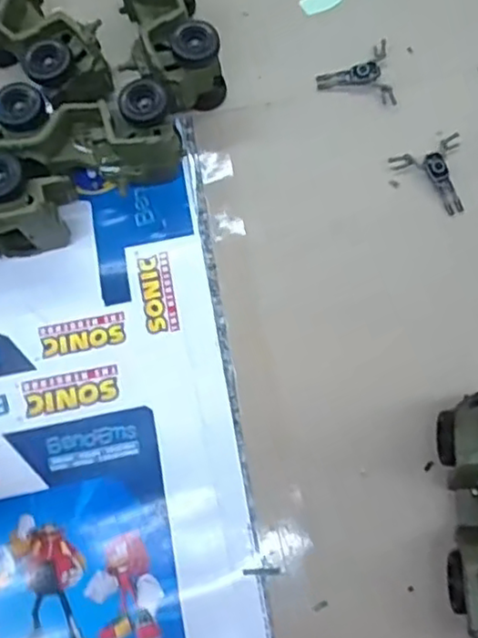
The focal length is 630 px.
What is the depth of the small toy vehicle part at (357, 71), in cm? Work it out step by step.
Endpoints: (316, 87), (392, 87)
Real size ≈ 7.7 cm
Size in the image = 392 - 316 = 76 px
Distance = focal length * real size / size in the image = 630 * 7.7 / 76 = 63.8 cm
